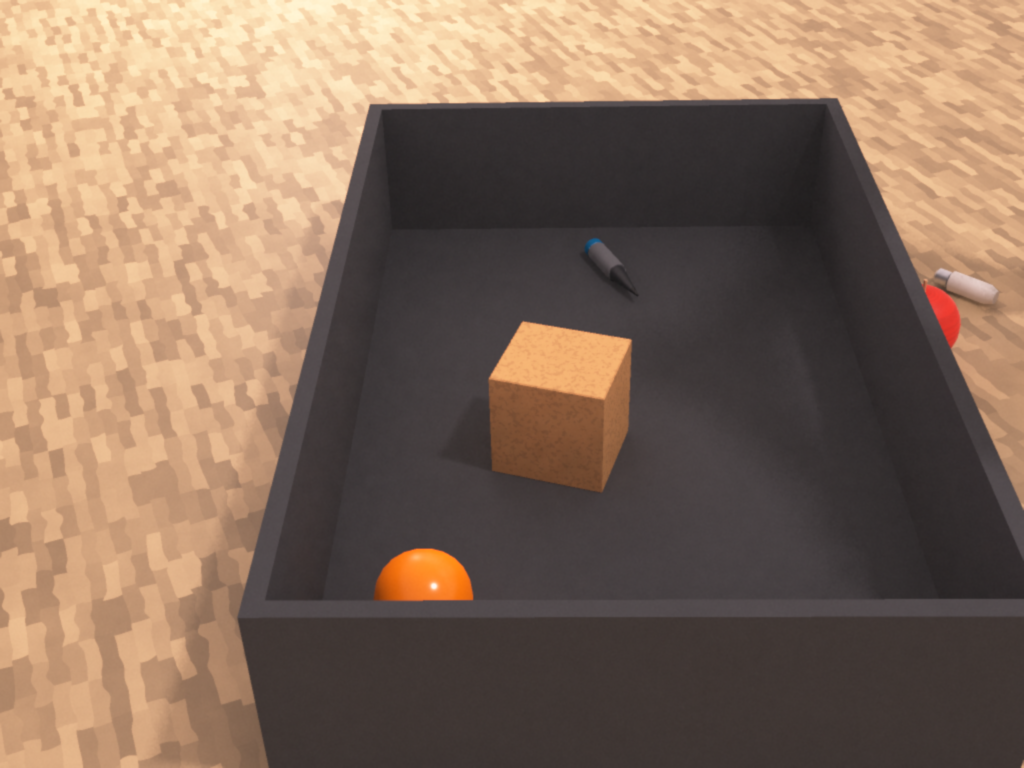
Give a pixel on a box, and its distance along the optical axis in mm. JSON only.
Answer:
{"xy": [560, 405], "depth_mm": 837}

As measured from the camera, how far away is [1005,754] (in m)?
0.675

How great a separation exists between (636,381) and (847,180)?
0.237 metres

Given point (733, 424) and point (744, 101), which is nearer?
point (733, 424)

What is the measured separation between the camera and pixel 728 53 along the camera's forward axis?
149.2 cm

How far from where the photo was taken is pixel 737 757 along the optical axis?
2.231ft

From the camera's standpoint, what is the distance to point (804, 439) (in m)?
0.911

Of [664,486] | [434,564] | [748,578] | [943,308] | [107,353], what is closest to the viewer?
[434,564]

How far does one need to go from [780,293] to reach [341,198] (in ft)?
1.404

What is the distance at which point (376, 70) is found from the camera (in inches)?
58.03

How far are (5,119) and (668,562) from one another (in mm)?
949

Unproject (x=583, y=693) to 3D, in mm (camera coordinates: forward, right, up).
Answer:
(652, 36, -157)

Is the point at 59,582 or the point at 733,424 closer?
the point at 59,582

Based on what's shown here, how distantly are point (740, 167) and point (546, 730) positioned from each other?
61.4 centimetres

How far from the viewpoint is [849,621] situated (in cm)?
61.8

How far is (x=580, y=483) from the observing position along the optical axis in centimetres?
87.0

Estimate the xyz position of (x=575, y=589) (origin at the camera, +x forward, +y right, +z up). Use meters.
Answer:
(0.797, 0.039, -0.127)

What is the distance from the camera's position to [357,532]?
2.767ft
